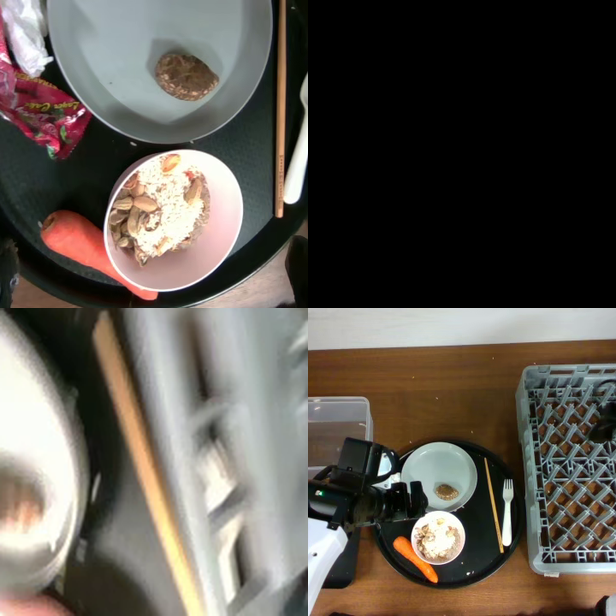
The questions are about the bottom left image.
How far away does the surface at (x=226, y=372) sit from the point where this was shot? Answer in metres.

0.256

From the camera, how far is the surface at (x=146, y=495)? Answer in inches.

15.1

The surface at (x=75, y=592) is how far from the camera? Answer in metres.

0.445

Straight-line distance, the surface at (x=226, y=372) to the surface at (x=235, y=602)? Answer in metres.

0.089

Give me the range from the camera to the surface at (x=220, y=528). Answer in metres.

0.249

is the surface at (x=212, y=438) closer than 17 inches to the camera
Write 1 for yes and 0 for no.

1

